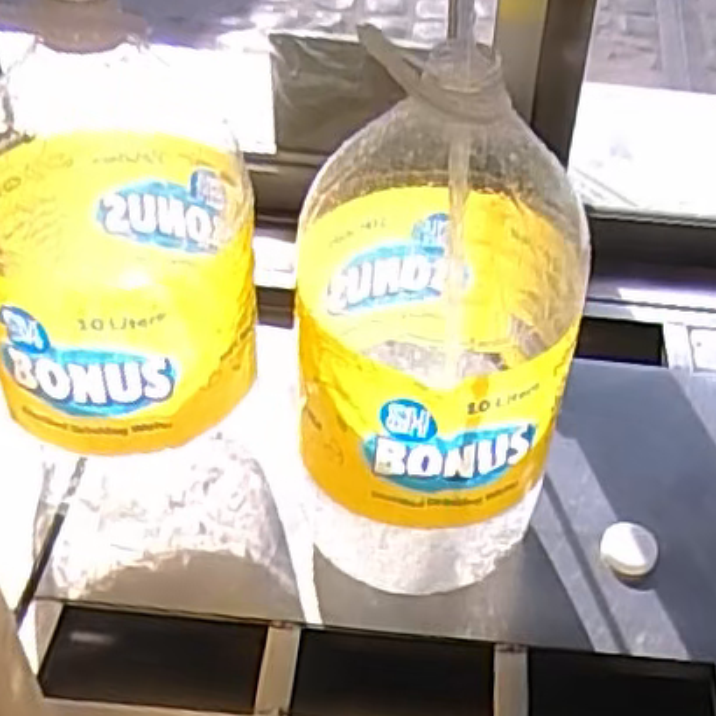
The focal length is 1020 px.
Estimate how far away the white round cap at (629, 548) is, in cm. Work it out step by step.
Endpoints: (628, 522), (628, 581)
True span ≈ 5.1 cm
Apparent span = 581 − 522 = 59 px
Depth = focal length × true span / apparent span = 1020 × 5.1 / 59 = 88.2 cm
